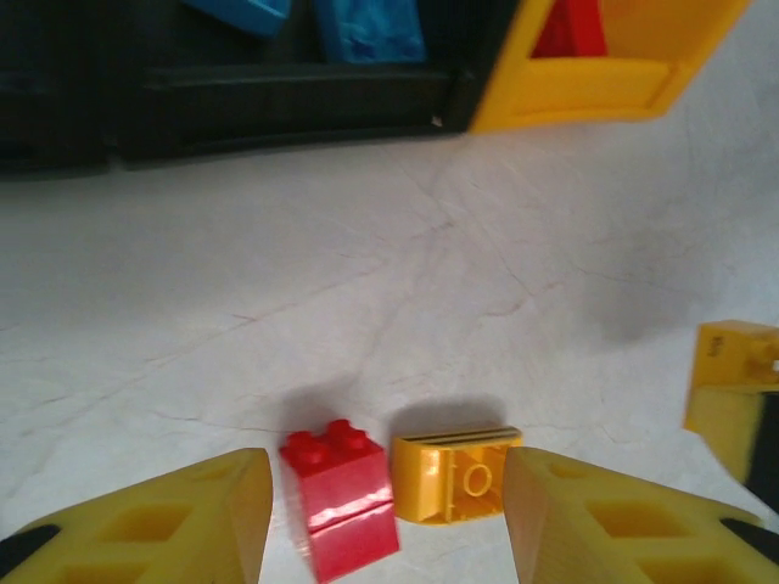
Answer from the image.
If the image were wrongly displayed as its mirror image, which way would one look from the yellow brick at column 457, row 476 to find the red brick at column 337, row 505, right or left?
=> Right.
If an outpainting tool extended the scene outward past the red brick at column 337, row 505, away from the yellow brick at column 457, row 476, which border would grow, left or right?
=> Left.
